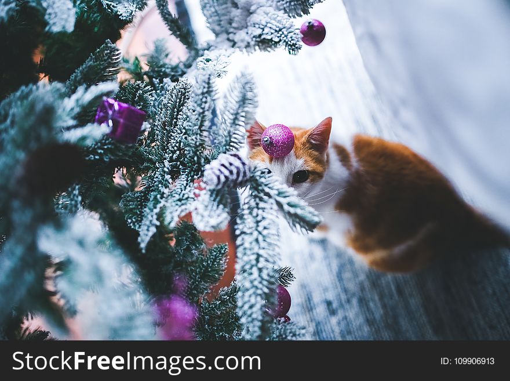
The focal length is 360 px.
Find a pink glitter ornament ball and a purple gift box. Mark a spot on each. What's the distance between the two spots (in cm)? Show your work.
Pink glitter ornament ball: at (277, 140), depth ~ 39.9 cm
Purple gift box: at (120, 120), depth ~ 32.5 cm
Gap across the image ~ 14.5 cm
Depth gap = 39.9 - 32.5 = 7.4 cm
Total distance = sqrt(gap across the image**2 + depth gap**2) = sqrt(14.5**2 + 7.4**2) = 16.3 cm
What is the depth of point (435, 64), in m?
0.443
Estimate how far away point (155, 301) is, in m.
0.355
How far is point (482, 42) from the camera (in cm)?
39.8
